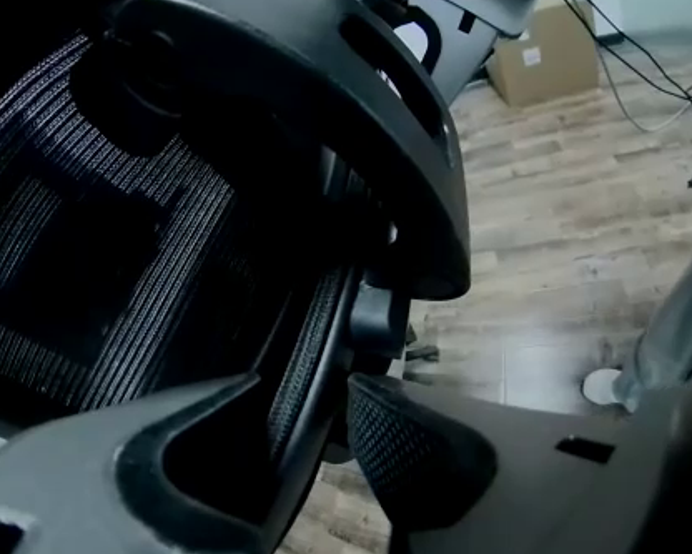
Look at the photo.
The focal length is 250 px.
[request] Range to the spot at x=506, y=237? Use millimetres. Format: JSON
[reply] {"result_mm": 1075}
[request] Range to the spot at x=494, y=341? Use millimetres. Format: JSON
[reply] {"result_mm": 909}
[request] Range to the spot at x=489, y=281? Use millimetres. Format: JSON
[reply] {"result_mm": 1026}
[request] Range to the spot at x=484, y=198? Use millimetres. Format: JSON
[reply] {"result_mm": 1228}
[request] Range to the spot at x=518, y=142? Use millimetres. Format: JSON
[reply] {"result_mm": 1269}
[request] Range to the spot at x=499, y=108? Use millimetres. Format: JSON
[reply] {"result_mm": 1464}
